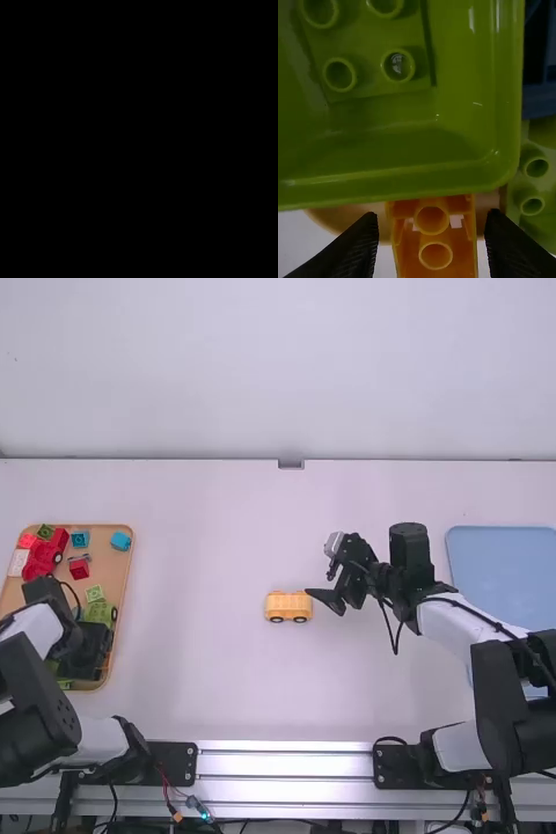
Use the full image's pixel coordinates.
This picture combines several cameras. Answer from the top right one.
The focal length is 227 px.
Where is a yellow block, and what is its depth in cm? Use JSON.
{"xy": [435, 237], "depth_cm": 7.5}
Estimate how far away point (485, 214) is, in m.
0.092
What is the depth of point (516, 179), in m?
0.074
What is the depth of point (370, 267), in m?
0.084
